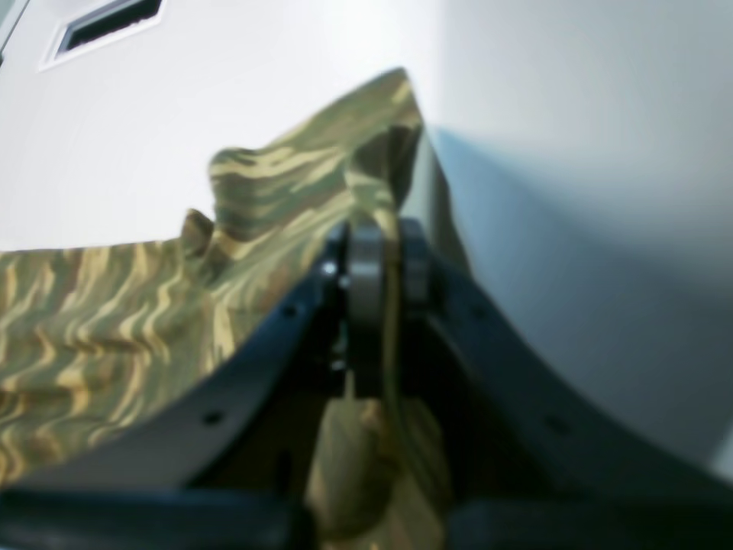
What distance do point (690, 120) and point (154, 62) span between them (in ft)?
1.482

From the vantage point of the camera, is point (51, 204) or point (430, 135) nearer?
point (430, 135)

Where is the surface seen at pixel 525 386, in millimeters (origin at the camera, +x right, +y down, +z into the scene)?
(25, 17, 64)

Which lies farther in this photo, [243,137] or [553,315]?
[243,137]

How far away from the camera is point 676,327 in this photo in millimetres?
173

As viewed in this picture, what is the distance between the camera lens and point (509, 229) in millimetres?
217

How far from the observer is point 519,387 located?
64 millimetres

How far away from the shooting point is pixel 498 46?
10.02 inches

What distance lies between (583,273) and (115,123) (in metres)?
0.438

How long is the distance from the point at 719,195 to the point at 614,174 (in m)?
0.044

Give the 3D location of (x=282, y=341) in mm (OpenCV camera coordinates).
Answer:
(-15, 12, 78)

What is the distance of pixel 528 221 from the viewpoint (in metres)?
0.214

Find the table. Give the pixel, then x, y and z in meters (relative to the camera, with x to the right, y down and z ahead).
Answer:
(198, 138), at (-0.139, -0.113, 0.353)

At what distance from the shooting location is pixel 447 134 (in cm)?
25.0

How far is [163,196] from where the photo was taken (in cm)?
34.8

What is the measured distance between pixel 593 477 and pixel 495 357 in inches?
0.99

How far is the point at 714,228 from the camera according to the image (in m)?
0.177

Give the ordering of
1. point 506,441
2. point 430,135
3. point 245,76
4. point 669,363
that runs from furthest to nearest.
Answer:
point 245,76 > point 430,135 > point 669,363 > point 506,441
